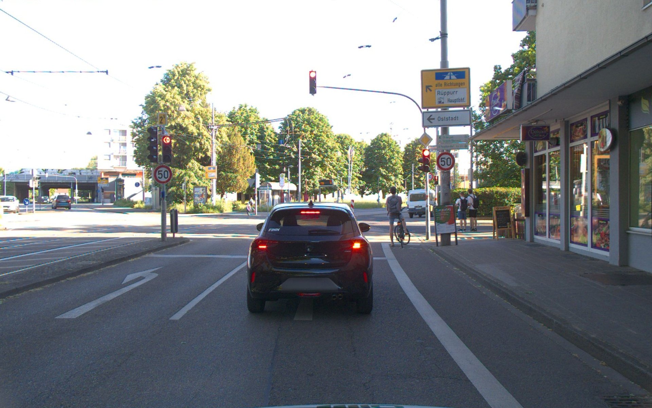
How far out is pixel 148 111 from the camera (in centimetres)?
5795

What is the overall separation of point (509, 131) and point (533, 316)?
1037cm

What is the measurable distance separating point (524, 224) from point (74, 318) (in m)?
15.0

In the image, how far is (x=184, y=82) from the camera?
201 ft

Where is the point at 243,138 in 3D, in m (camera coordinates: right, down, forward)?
(-11.67, -7.82, 72.67)

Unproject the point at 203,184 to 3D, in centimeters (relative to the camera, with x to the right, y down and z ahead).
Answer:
(-1400, -171, 6013)

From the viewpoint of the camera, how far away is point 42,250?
15.9 m

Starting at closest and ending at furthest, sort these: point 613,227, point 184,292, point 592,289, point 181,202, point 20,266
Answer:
point 592,289 → point 184,292 → point 613,227 → point 20,266 → point 181,202

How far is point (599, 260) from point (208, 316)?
833cm

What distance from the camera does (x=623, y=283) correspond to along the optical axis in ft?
28.4

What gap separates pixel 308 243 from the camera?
691 centimetres

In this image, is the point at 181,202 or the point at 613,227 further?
the point at 181,202

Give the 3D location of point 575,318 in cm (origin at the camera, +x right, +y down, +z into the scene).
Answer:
(293, 134, 660)

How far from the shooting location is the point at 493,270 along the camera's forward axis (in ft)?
35.0

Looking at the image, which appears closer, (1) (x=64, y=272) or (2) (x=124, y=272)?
(1) (x=64, y=272)

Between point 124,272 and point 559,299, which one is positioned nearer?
point 559,299

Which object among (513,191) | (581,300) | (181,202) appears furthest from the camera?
(181,202)

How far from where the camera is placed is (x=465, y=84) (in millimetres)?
17420

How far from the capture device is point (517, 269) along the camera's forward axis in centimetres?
1062

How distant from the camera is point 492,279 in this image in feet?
31.6

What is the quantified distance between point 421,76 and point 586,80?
8.41 metres

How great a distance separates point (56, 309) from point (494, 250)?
10615 mm

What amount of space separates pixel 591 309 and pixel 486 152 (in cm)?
3435
